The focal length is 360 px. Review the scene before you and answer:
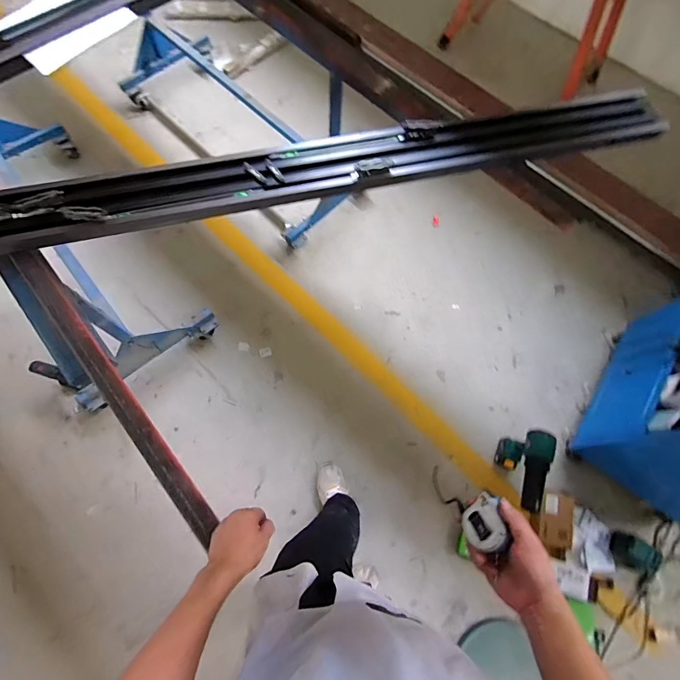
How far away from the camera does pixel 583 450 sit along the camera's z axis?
1529 mm

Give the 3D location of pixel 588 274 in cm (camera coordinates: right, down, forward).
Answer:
(121.5, -32.0, 174.4)

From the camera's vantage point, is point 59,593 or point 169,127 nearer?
point 59,593

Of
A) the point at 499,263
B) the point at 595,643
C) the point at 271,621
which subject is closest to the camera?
the point at 271,621

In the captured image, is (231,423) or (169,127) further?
(169,127)

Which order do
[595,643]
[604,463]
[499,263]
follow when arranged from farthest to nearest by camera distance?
[499,263] → [604,463] → [595,643]

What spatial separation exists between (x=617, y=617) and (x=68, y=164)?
10.583ft

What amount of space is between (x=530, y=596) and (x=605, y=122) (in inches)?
50.20

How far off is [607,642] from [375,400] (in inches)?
47.75

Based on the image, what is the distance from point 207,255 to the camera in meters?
1.718

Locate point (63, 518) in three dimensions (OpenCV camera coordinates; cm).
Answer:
(-110.1, 71.1, 142.1)

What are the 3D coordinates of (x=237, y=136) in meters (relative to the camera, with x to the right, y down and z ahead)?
(-0.582, -1.157, 2.034)

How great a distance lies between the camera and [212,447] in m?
1.470

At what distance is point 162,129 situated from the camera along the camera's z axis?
2.060m

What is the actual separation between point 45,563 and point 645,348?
2.484 m

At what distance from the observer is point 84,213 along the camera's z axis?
28.77 inches

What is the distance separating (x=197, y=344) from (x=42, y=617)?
1.180 m

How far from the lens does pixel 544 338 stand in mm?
1661

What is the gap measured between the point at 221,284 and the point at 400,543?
4.468ft

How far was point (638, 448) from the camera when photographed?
137.2cm

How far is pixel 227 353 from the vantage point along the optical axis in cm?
155.3

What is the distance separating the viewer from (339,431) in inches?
56.93

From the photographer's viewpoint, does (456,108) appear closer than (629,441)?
No
